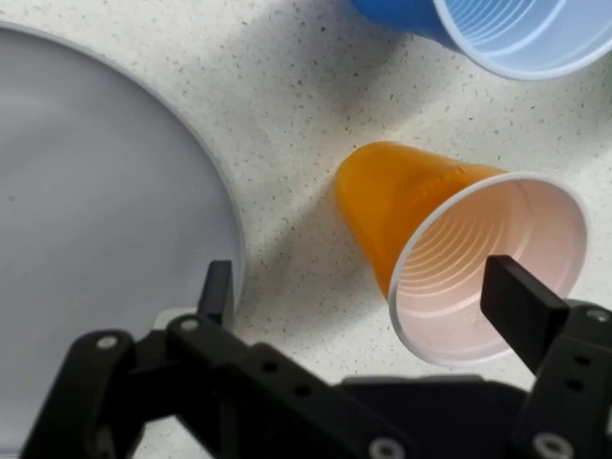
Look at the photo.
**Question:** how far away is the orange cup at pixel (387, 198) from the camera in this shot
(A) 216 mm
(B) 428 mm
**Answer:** (A) 216 mm

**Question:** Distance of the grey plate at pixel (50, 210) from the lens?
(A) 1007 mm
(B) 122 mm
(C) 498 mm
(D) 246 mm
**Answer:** (D) 246 mm

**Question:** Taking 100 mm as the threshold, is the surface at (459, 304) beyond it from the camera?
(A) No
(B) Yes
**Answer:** (B) Yes

